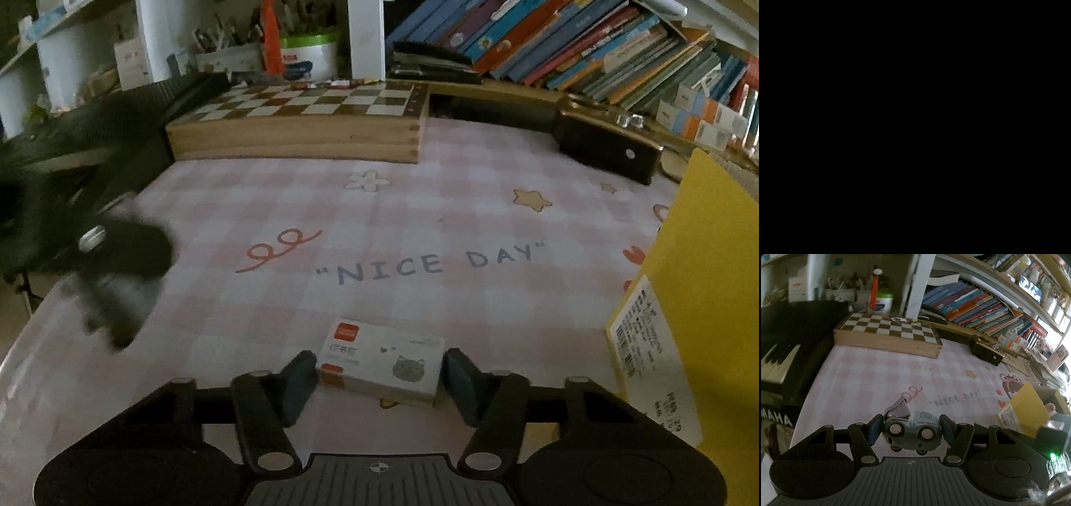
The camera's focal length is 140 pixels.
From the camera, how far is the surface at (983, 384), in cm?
36.8 cm
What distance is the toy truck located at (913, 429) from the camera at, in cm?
11.7 cm
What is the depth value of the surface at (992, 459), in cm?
5.4 cm
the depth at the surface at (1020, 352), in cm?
59.6 cm
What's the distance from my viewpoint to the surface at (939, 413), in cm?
26.4 cm
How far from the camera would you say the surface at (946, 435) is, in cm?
11.2 cm
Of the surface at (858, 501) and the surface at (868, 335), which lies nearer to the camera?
the surface at (858, 501)
